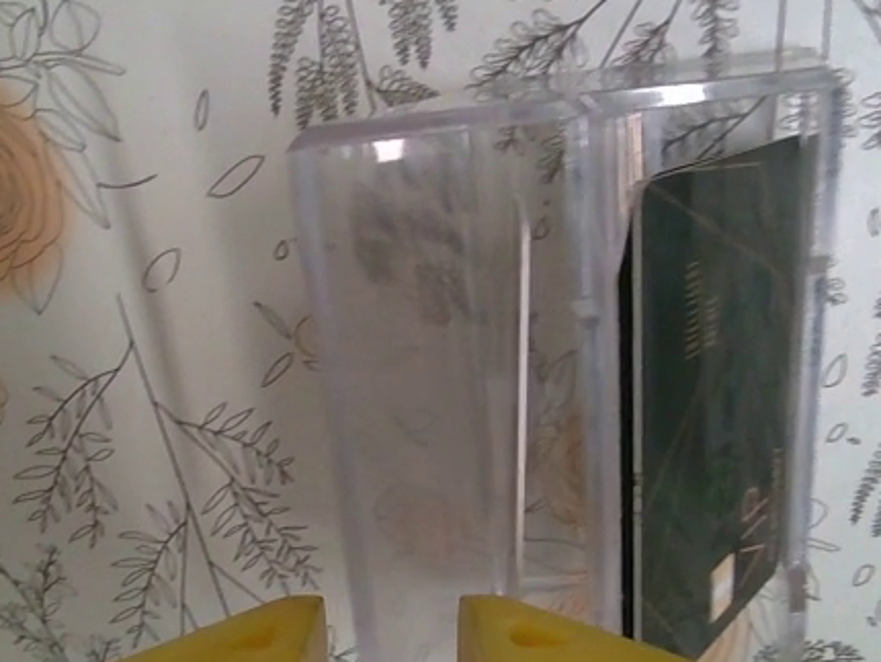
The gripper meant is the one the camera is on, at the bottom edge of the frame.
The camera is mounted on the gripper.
Question: How far should you strafe to line up with the dark card at (722, 400)?
Answer: Right by 52 mm

Question: After a 19 mm push forward along its pointing axis, is the end effector still shy of the dark card at (722, 400)? (Y/N)
Answer: Y

Question: In the wrist-mounted camera's picture, how far above or below the tool's aim does the dark card at (722, 400) appear?
Answer: Up by 9 mm

